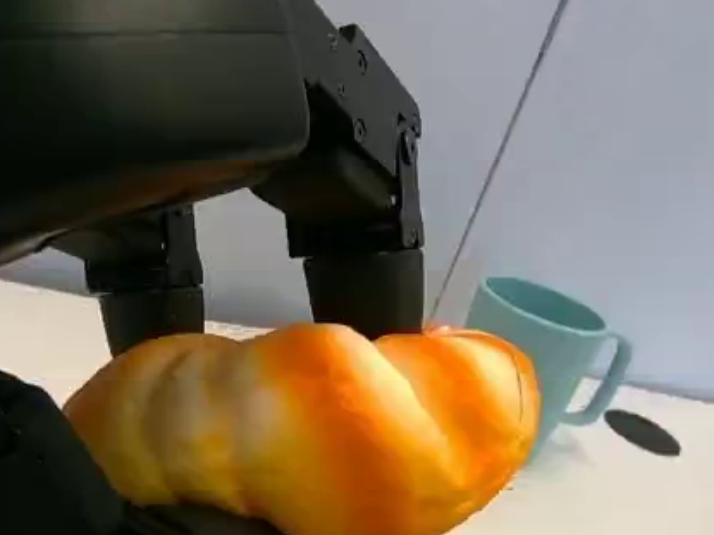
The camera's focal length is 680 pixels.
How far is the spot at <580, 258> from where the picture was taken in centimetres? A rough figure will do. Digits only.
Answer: 48
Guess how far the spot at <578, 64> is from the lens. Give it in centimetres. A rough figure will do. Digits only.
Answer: 43
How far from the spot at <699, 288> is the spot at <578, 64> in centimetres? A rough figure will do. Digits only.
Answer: 19
